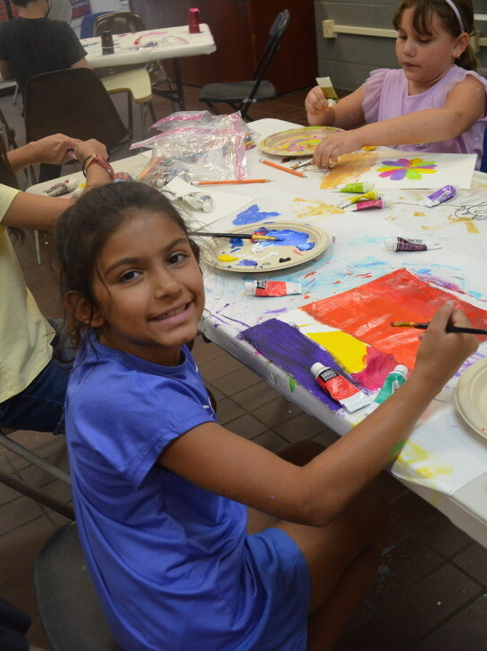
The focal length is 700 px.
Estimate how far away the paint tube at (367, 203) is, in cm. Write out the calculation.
Opposite edges: (355, 205), (383, 203)
Actual span parallel to the image plane ~ 7.5 cm
Span in the image = sqrt((383 - 355)**2 + (205 - 203)**2) = 28 px
Depth = focal length * actual span / span in the image = 700 * 7.5 / 28 = 187.5 cm
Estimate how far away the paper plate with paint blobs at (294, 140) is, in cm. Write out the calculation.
Opposite edges: (264, 138), (337, 131)
Actual span parallel to the image plane ~ 24.9 cm
Span in the image = sqrt((337 - 264)**2 + (138 - 131)**2) = 73 px
Depth = focal length * actual span / span in the image = 700 * 24.9 / 73 = 238.8 cm
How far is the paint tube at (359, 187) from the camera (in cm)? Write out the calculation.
Opposite edges: (339, 190), (373, 186)
Actual span parallel to the image plane ~ 9.6 cm
Span in the image = sqrt((373 - 339)**2 + (190 - 186)**2) = 34 px
Depth = focal length * actual span / span in the image = 700 * 9.6 / 34 = 197.6 cm
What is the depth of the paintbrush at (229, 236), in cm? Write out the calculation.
Opposite edges: (190, 233), (278, 239)
Actual span parallel to the image plane ~ 21.6 cm
Span in the image = sqrt((278 - 190)**2 + (239 - 233)**2) = 88 px
Depth = focal length * actual span / span in the image = 700 * 21.6 / 88 = 171.8 cm
